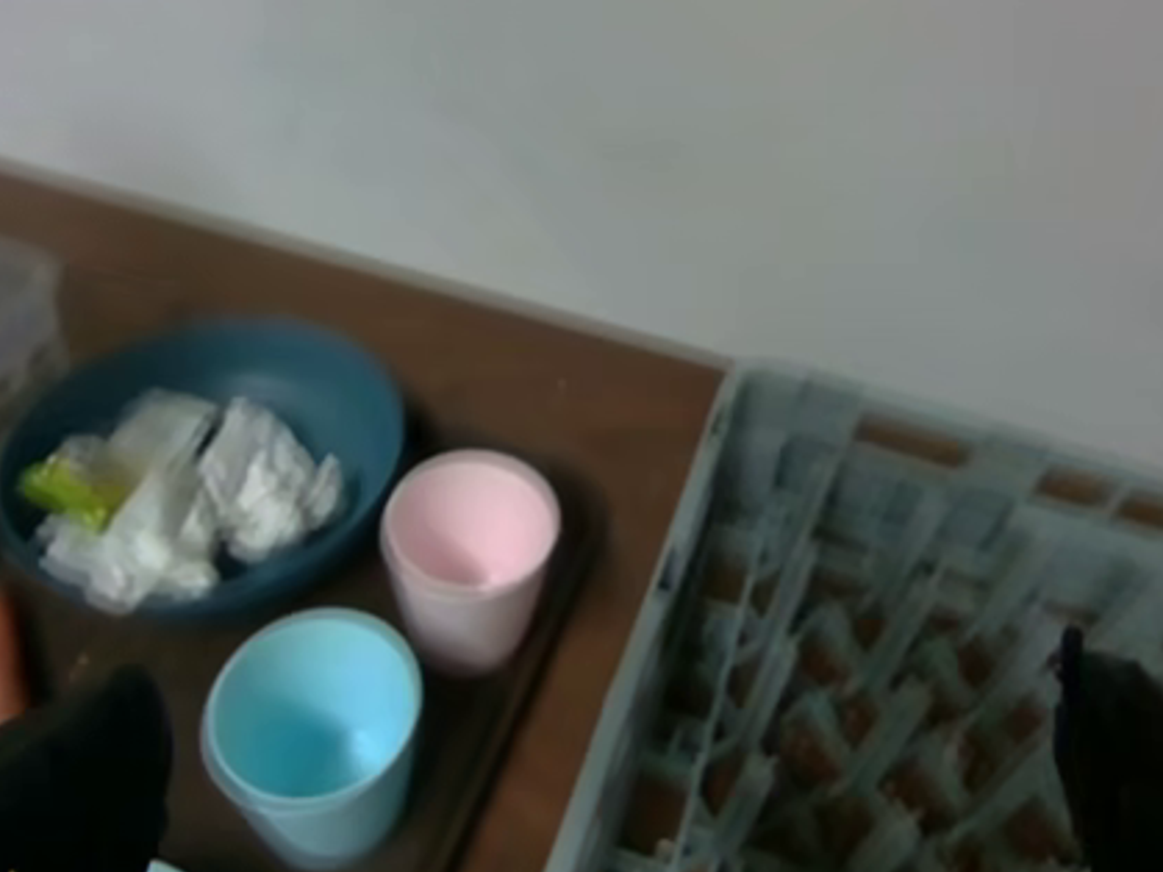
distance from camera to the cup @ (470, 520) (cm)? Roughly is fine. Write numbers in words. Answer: Forty-three centimetres
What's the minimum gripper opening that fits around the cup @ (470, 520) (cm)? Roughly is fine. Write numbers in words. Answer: Seven centimetres
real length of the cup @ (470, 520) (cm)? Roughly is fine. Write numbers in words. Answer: Eleven centimetres
